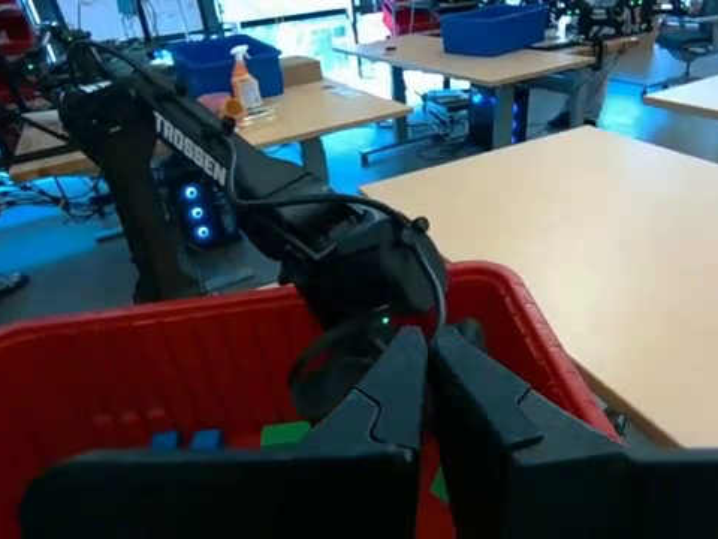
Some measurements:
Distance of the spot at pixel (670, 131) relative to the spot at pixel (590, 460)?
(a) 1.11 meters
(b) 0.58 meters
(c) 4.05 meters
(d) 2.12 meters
c
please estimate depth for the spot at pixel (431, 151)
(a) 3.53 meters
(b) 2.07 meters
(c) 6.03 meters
a
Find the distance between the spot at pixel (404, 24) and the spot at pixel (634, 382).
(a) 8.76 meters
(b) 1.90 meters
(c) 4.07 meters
c
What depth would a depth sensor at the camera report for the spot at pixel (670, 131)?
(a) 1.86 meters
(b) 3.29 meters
b
